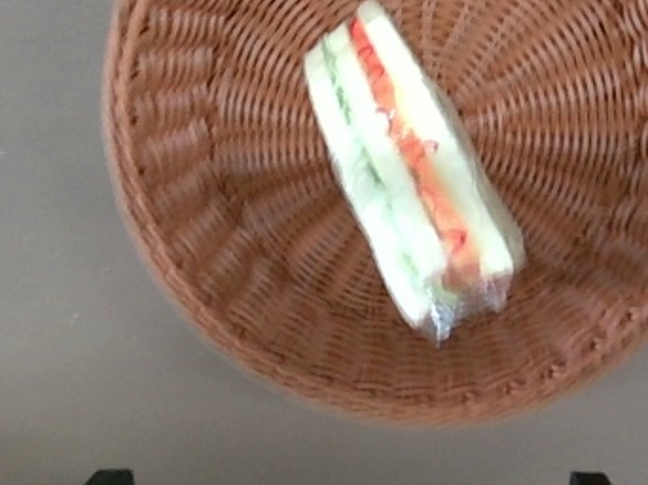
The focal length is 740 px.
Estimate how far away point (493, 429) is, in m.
0.44
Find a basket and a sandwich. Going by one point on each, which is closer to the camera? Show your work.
Basket: pixel (616, 10), depth ≈ 35.7 cm
Sandwich: pixel (408, 171), depth ≈ 29.4 cm
Comparison: 29.4 < 35.7
Answer: sandwich
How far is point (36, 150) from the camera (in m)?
0.40
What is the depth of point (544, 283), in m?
0.40
